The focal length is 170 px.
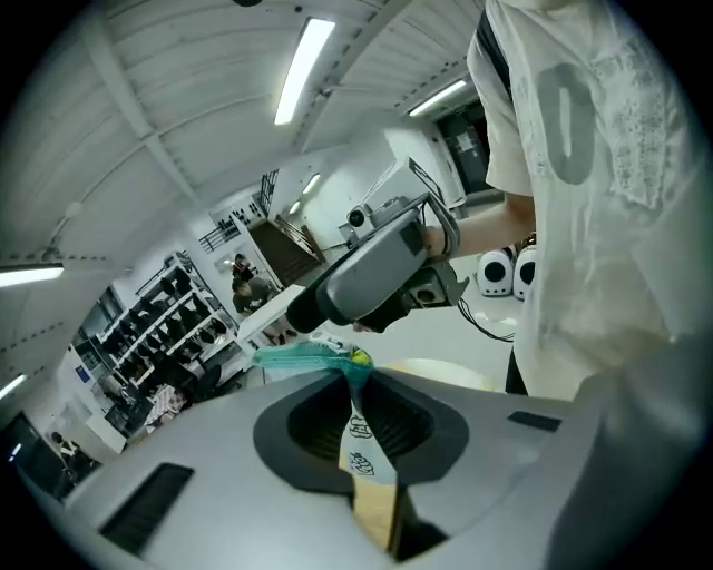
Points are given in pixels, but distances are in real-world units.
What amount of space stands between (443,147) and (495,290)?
4668mm

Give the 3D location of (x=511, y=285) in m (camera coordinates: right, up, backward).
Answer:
(1.372, -0.003, -1.152)

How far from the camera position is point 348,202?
4418 millimetres

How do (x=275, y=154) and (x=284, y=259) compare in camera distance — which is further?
(x=284, y=259)

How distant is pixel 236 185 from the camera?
231.3 cm

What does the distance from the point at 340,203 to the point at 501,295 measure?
14.923 feet

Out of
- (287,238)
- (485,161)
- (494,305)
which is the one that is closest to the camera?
(494,305)

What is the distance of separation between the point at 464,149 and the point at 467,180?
0.968 m

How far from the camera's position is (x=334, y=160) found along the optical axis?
12.431 ft

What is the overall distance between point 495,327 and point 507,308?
0.249 metres

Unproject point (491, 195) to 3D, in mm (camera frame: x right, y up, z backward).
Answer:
(4179, 2742, -3917)

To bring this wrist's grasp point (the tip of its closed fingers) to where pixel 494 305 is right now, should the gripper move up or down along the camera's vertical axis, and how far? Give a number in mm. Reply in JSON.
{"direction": "down", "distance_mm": 129}

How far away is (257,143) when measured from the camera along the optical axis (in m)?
1.956

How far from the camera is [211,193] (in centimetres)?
209.2

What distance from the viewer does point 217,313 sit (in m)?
1.996

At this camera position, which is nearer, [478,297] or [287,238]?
[478,297]

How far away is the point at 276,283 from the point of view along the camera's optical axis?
453.0 cm

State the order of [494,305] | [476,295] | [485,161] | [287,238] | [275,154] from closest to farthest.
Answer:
[494,305], [476,295], [275,154], [485,161], [287,238]

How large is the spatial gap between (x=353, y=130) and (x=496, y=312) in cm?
421.7

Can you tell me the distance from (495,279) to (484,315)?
0.327m

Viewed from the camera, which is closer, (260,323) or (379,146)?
(260,323)

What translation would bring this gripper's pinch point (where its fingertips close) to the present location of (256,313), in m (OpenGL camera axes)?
(-1.132, -0.272, -1.662)

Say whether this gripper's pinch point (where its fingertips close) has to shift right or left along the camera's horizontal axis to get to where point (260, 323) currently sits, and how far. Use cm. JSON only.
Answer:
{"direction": "left", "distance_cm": 87.0}

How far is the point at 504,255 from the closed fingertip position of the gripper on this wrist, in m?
1.613

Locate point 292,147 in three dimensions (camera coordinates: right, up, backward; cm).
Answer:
(-121.4, 271.1, -265.0)

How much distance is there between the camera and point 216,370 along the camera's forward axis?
172.0 cm

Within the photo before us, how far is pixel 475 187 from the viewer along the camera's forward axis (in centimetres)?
417.1
